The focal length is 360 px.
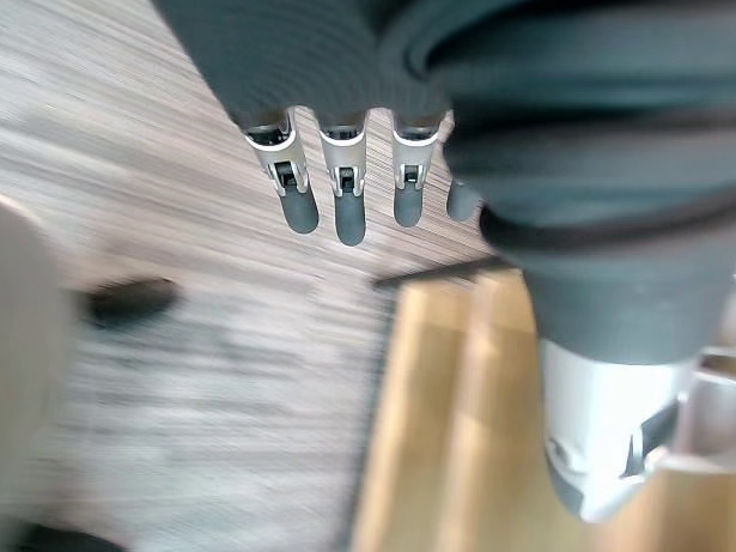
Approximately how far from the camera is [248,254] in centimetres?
58.1

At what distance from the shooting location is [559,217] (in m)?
0.059

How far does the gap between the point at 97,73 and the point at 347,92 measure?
2.008 feet

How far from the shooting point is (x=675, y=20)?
0.041m

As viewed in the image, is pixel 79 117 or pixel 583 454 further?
pixel 79 117

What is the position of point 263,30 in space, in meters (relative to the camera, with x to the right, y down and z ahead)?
(-0.018, -0.041, 0.062)

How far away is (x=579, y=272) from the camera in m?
0.060

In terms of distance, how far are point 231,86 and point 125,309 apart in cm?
50.0

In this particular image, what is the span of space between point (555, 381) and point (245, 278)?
0.552 meters

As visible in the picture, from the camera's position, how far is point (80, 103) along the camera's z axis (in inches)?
19.40

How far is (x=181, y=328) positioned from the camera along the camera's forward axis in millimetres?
527

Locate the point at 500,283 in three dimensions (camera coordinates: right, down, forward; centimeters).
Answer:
(16.4, 0.9, 44.4)

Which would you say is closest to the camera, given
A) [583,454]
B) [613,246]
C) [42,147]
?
[613,246]

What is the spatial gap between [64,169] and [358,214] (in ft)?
1.661

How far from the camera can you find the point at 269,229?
23.69 inches

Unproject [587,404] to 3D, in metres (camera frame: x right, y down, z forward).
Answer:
(0.045, 0.026, 0.073)

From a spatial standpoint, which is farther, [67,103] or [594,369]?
[67,103]

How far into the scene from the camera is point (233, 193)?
1.896 feet

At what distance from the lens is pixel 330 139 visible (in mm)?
132

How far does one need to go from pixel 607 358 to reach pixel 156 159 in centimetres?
60.8

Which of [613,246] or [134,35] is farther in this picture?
[134,35]

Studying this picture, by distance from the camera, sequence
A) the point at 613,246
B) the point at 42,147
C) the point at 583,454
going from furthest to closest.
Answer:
1. the point at 42,147
2. the point at 583,454
3. the point at 613,246

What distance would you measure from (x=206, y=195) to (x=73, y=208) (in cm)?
16.2
